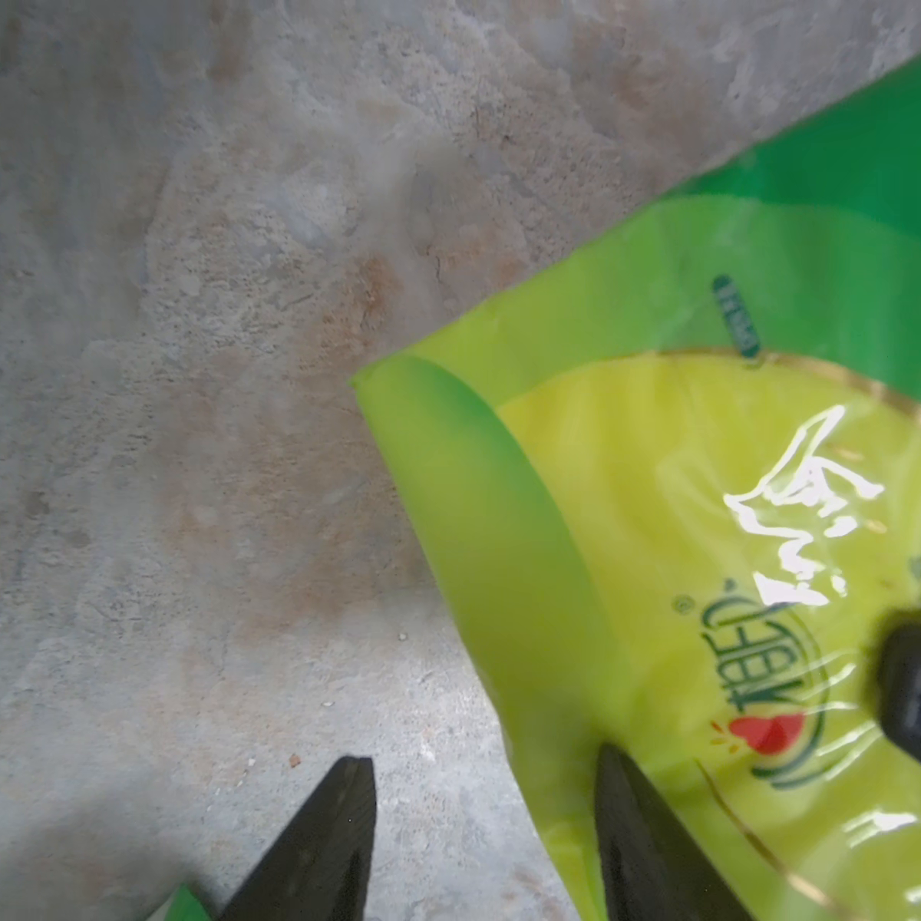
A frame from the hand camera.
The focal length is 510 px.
So how far away from us is the pack seen at [688, 519] in this picture (cm)? Number only.
8.5

Could you tell me the side and height adjustment to line the gripper up with the pack seen at [688, 519] (cm)?
3.3 to the right and 4.4 up

